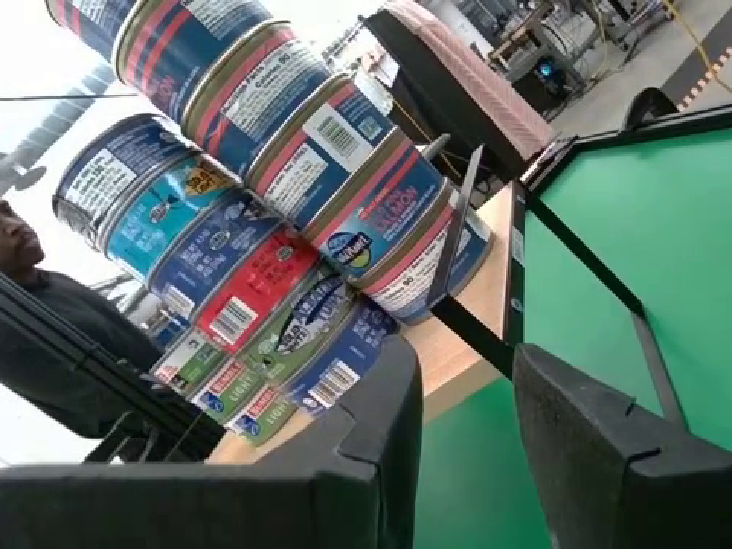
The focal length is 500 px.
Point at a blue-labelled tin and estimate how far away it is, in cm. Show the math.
Pixel: (237, 223)
Opposite edges: (189, 230), (232, 270)
Span in pixels = √((232 - 189)² + (270 - 230)²) = 59 px
Physical span ≈ 3.0 cm
Depth = focal length × physical span / span in pixels = 500 × 3.0 / 59 = 25.4 cm
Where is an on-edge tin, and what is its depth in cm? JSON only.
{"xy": [182, 31], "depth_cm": 23.2}
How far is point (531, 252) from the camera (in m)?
0.647
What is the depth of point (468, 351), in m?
0.211
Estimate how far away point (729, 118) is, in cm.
47.9
